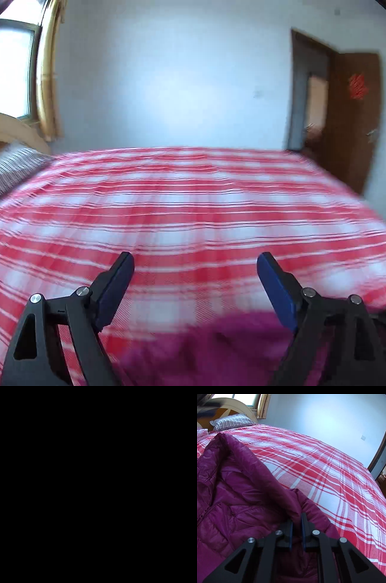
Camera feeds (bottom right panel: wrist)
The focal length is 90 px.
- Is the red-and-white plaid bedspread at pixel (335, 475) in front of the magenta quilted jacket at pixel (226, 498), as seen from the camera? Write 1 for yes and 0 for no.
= 0
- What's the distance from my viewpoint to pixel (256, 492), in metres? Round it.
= 0.12
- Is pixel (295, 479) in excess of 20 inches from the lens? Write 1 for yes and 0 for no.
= 0
